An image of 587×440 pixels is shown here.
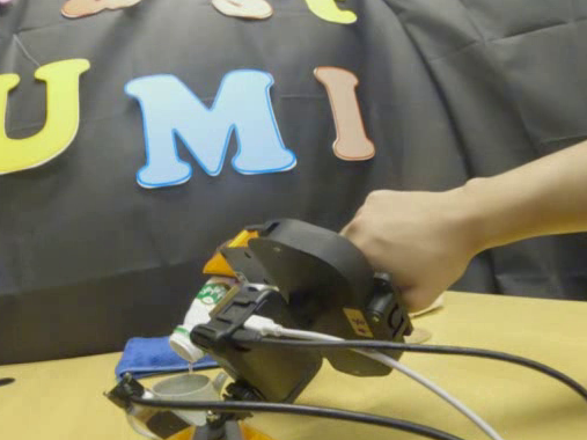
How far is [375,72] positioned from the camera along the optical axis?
3.679 ft

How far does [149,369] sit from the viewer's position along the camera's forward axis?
0.536 m

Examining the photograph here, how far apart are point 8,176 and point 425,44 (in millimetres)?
1337

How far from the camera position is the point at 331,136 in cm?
99.2

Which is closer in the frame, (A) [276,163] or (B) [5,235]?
(B) [5,235]

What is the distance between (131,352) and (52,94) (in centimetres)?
72.0

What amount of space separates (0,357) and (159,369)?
46.5cm

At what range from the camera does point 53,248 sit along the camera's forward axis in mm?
672

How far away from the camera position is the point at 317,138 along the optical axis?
38.30 inches

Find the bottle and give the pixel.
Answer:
(196,316)

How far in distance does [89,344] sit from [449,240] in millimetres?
774

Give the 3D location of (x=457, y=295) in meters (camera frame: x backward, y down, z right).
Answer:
(-0.855, 0.196, 0.424)

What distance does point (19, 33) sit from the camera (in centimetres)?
71.7

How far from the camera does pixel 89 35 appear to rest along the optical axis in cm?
79.4

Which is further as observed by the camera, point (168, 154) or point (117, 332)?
point (168, 154)

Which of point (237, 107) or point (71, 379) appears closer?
point (71, 379)

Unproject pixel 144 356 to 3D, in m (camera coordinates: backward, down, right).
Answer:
(-0.558, 0.266, -0.252)

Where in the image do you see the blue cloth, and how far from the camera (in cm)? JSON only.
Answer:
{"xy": [149, 353], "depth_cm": 57.0}

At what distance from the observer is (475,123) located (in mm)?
1002
